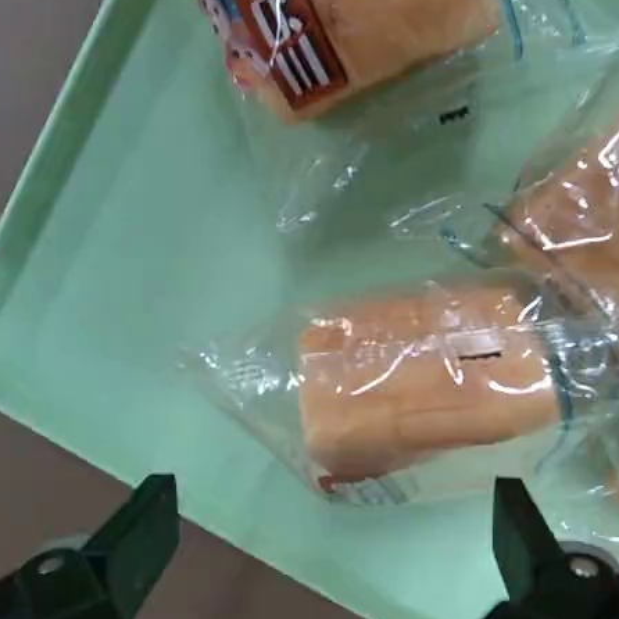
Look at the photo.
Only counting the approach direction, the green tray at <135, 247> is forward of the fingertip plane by 0.06 metres.
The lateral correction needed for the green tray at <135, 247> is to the left.
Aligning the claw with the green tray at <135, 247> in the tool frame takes 0.08 metres left and 0.07 metres up.
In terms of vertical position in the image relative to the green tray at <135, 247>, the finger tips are further down.
